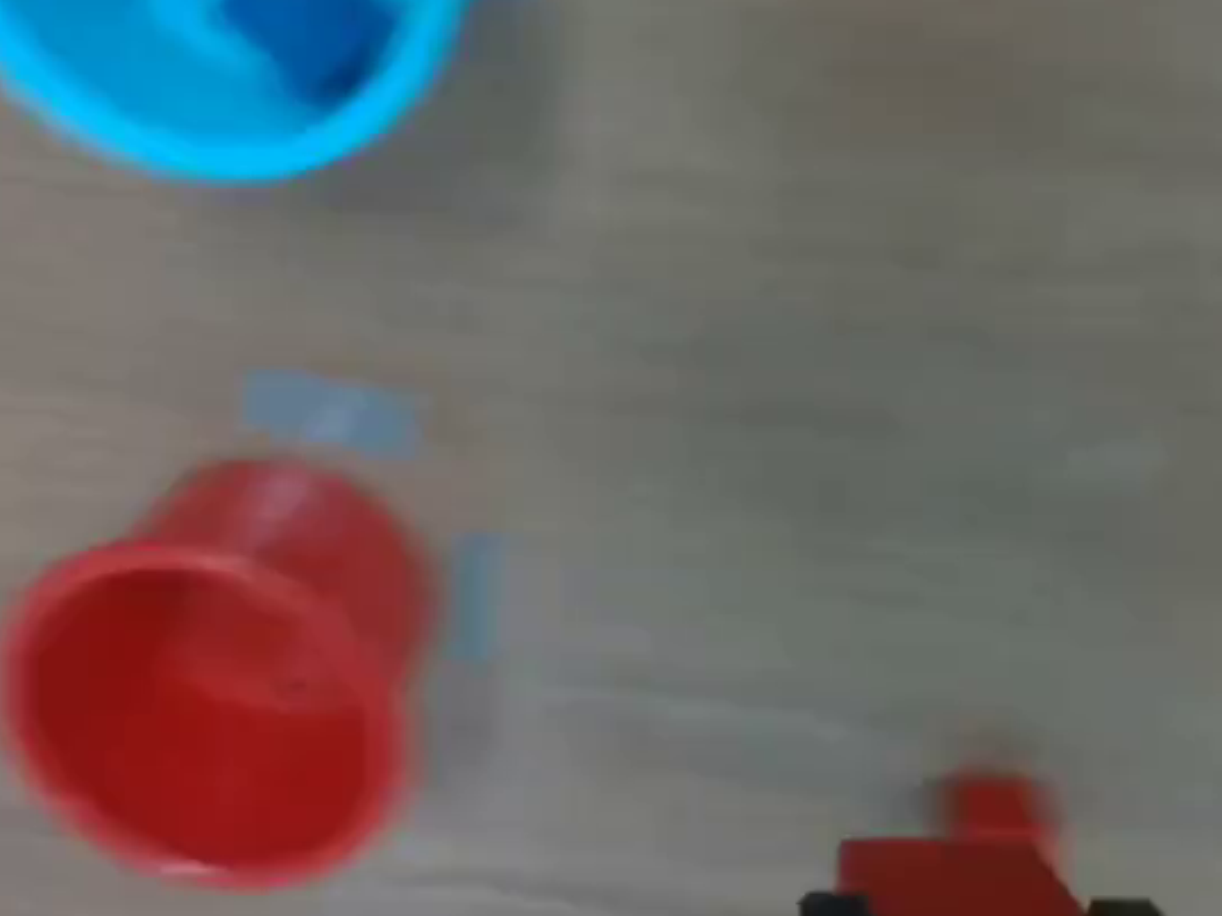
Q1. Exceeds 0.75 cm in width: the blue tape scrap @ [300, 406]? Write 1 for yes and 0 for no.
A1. 1

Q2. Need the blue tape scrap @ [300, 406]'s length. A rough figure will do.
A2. 5 cm

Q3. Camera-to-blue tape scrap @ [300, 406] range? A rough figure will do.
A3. 37 cm

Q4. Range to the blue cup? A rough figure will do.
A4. 32 cm

